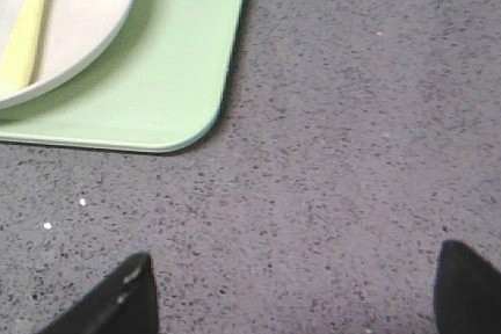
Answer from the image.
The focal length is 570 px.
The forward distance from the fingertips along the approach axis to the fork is 25.9 centimeters.
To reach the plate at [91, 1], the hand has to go left.
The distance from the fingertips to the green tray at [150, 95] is 26.2 centimeters.
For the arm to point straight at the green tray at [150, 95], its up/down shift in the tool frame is 3.2 centimeters down.
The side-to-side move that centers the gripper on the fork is 18.1 centimeters left.
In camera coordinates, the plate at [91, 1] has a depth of 40.3 centimeters.
